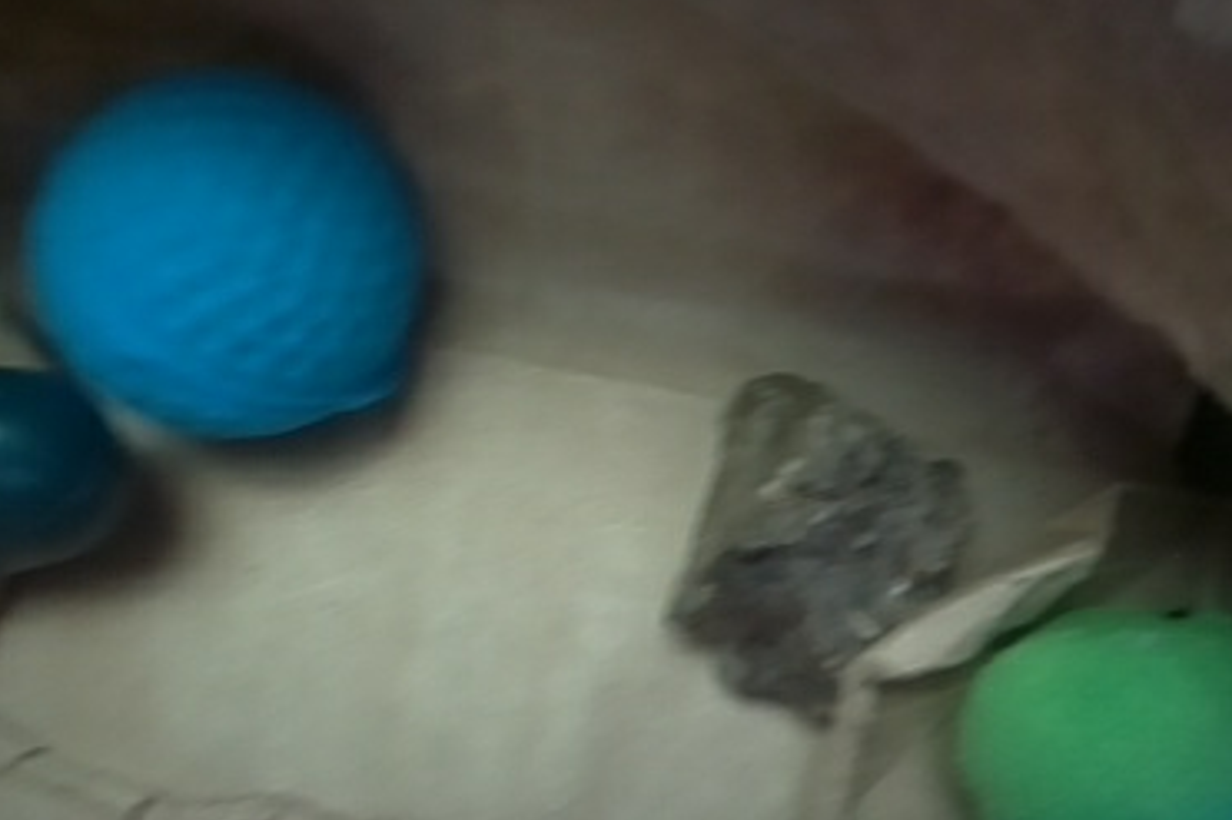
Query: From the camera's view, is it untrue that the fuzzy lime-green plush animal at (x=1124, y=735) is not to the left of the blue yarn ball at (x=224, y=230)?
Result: no
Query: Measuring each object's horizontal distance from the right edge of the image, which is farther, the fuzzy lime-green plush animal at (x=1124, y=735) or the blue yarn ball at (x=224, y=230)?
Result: the blue yarn ball
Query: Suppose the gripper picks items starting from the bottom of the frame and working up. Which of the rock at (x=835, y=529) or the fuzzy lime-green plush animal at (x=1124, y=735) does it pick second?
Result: the rock
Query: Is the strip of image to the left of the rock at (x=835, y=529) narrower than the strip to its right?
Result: no
